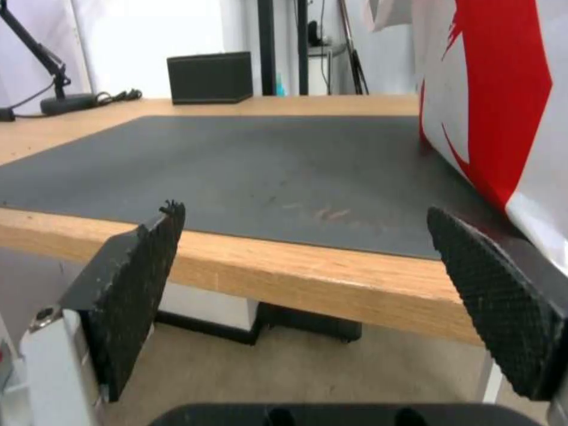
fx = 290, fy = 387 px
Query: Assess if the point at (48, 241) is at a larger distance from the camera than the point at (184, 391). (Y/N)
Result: N
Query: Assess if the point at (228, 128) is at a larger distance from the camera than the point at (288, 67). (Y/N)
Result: N
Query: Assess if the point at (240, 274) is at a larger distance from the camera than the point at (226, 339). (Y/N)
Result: N
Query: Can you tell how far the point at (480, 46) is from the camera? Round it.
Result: approx. 0.20 m
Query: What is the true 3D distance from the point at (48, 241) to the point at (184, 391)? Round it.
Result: approx. 0.94 m
